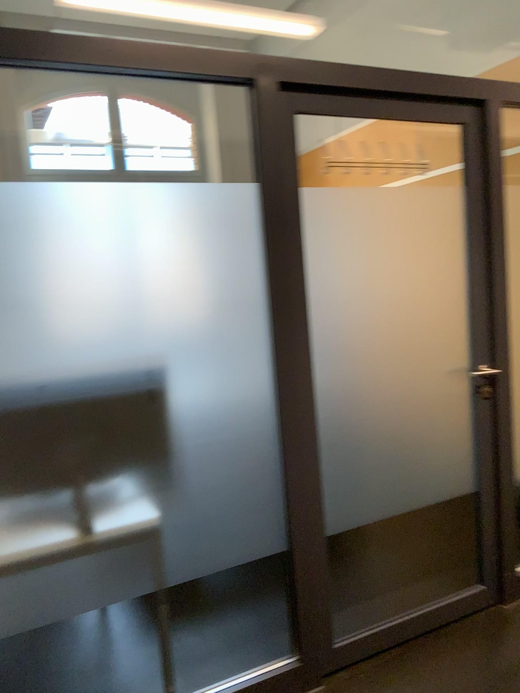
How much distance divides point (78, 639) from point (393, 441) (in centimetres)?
151

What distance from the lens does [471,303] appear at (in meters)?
2.31

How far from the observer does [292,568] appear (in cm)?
207

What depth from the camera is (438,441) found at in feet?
7.50

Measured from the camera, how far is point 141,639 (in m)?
2.34

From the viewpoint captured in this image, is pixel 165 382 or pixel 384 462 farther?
pixel 384 462

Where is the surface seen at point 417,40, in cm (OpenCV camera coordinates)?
(107, -209, 396)

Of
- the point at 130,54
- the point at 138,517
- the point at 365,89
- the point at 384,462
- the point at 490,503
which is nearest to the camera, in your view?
the point at 130,54

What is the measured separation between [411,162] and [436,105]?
1973 mm

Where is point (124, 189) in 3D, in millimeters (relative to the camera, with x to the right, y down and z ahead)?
(-391, -444, 1655)

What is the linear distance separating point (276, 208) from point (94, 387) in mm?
788

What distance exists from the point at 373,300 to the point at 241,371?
1.93ft

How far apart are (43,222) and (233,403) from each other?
0.78 m

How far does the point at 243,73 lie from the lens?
177 cm

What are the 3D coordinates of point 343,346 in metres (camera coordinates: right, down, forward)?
(0.30, 0.01, 2.06)

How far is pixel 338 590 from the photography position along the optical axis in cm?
261

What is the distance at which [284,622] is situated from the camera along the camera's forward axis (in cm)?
239

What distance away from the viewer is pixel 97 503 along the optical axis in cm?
168

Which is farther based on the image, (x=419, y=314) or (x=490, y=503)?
(x=490, y=503)

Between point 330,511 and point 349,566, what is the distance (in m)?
0.90

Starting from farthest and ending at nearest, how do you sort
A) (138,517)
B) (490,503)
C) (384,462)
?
(490,503)
(384,462)
(138,517)

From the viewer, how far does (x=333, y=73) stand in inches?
75.4

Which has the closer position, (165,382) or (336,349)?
(165,382)
